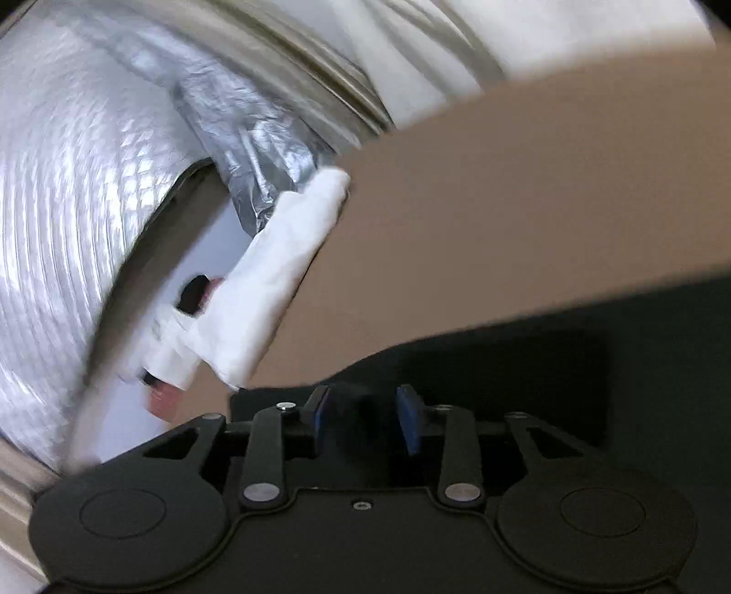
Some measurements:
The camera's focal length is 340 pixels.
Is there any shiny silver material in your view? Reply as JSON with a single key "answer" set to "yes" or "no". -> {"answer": "yes"}
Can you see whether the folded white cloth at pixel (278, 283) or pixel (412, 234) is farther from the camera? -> folded white cloth at pixel (278, 283)
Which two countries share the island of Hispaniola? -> Haiti and the Dominican Republic share the island of Hispaniola.
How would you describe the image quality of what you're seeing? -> Dim and somewhat blurry
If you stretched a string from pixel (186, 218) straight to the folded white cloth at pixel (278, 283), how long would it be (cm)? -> 85.3
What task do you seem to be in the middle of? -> I seem to be handling or folding a dark piece of fabric on a brown surface.
